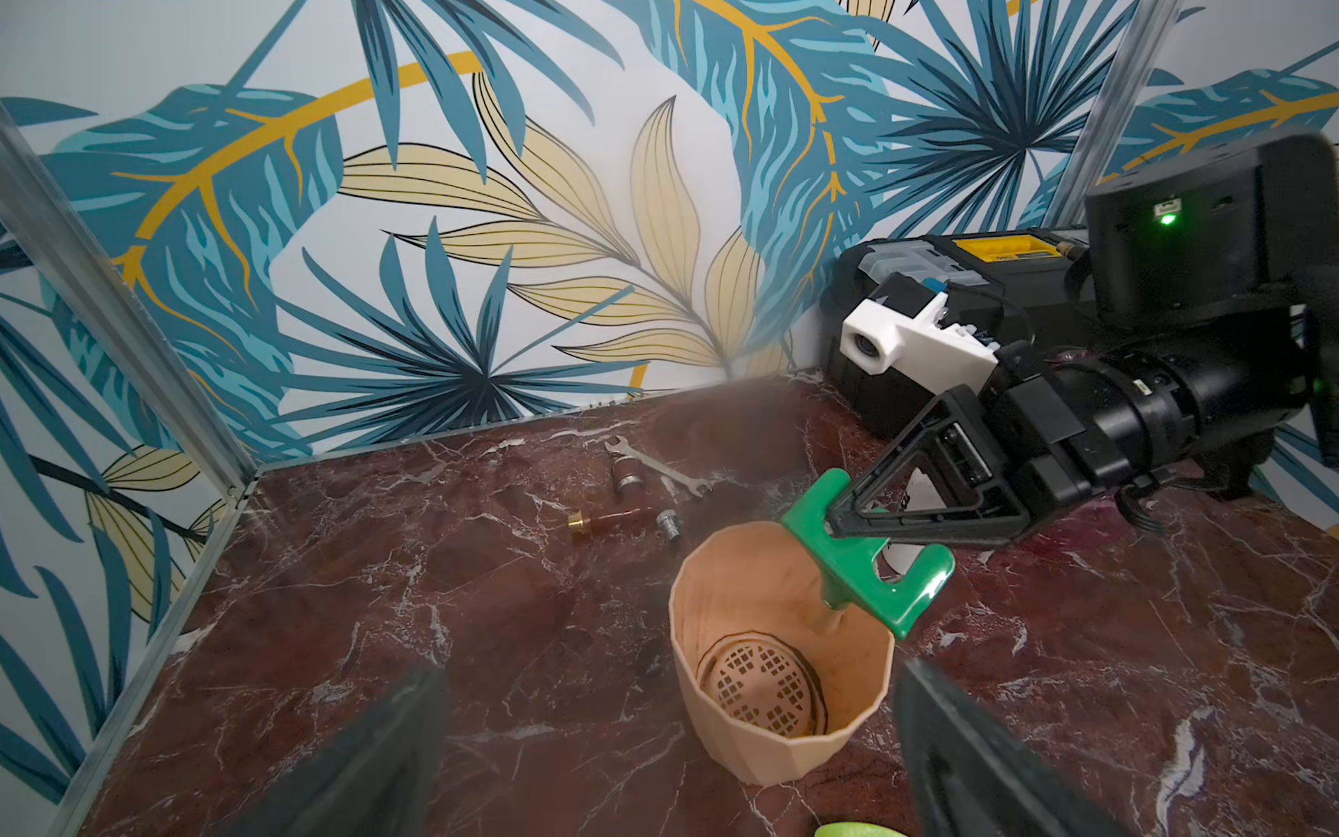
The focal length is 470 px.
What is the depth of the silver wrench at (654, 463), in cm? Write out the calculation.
True size ≈ 12.8 cm
Edges: (615, 443), (705, 490)
Size in pixels = sqrt((705 - 615)^2 + (490 - 443)^2) = 102 px
Distance = focal length * true size / size in pixels = 470 * 12.8 / 102 = 59.0 cm
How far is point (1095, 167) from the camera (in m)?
0.69
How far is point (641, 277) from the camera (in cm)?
61.2
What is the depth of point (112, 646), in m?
0.42
